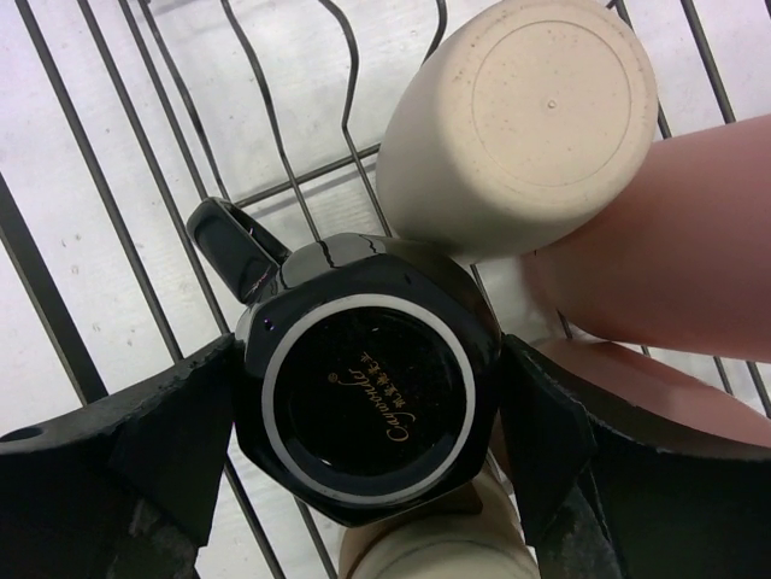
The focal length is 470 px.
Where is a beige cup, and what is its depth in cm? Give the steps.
Location: (518, 121)
Edges: (434, 51), (595, 213)
Size in pixels = sqrt((595 - 434)**2 + (213 - 51)**2) = 228 px
Physical size ~ 5.4 cm
Depth = focal length * physical size / size in pixels = 470 * 5.4 / 228 = 11.1 cm
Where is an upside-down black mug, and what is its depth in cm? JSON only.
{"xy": [368, 392], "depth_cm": 10.7}
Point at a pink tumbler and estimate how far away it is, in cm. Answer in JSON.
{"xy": [657, 247], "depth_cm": 12.9}
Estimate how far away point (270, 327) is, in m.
0.103
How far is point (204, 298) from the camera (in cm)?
23.4
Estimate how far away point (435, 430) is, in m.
0.108
